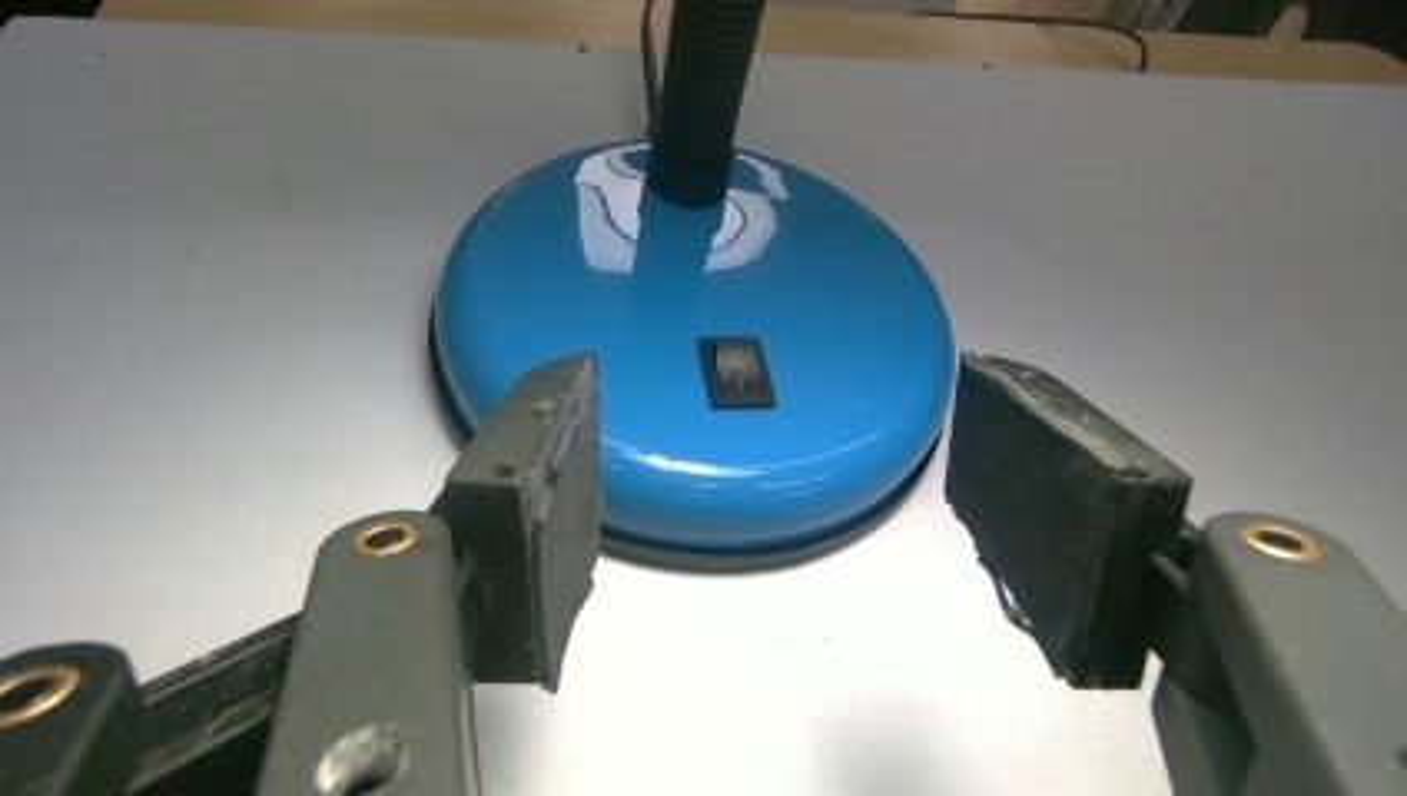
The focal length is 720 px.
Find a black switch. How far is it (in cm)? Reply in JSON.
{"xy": [735, 363], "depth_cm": 17.2}
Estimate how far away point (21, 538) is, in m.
0.144
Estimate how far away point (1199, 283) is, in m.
0.274
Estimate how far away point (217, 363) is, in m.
0.178
